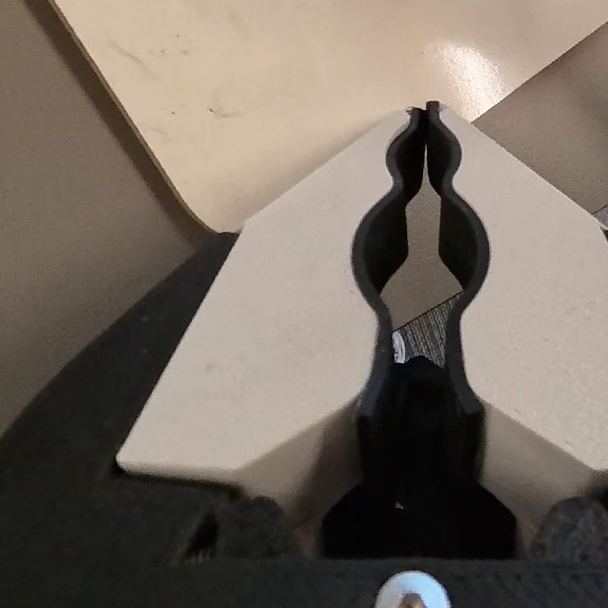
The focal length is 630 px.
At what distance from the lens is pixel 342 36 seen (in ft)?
0.459

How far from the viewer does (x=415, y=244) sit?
0.153m

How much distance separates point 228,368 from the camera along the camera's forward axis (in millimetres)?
81

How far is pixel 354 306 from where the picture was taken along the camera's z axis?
8.5 centimetres

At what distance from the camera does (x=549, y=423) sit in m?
0.068

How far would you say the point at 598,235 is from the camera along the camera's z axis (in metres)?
0.088

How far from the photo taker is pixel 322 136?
0.457 ft

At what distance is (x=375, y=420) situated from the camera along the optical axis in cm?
7.7

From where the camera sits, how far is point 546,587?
54 mm
